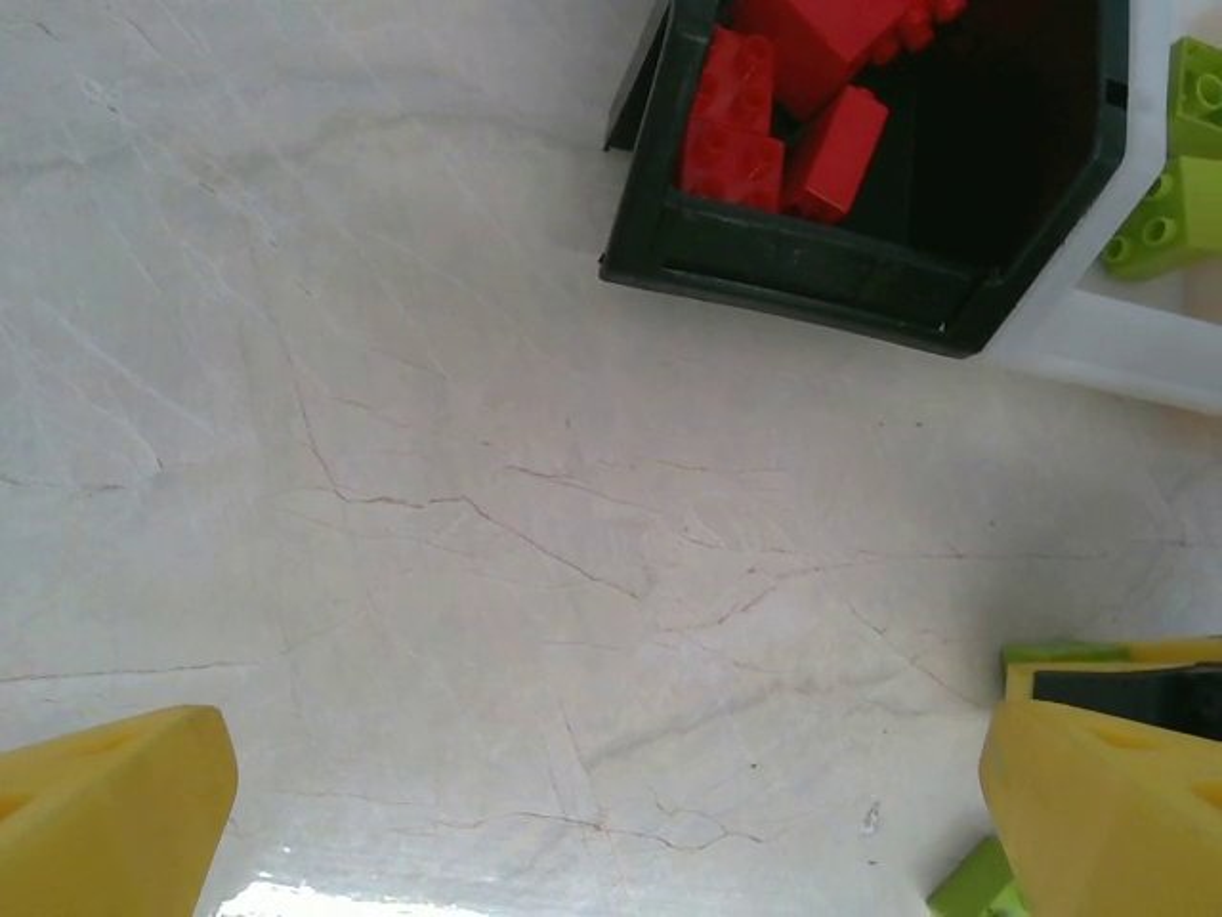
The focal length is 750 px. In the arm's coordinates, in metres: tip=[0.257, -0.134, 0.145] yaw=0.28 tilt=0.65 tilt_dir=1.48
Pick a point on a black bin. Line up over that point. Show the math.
Black bin: pixel (800, 270)
Where the gripper would land: (486, 646)
Offset right in the image: about 0.080 m
Offset up in the image: about 0.103 m
Image right, in the arm's axes = (cos(yaw), sin(yaw)) = (cos(0.28), sin(0.28)) = (0.961, 0.276)
Image up, in the arm's axes = (-sin(yaw), cos(yaw)) = (-0.276, 0.961)
Move = offset right * image right + offset up * image up = 0.080 * (0.961, 0.276) + 0.103 * (-0.276, 0.961) = (0.048, 0.121) m
Target = tip + move = (0.257, -0.134) + (0.048, 0.121) = (0.305, -0.013) m
Length of the move = sqrt(0.048^2 + 0.121^2) = 0.130 m
Lined up before moving (within 0.02 m)? 0.130 >= 0.02, so no
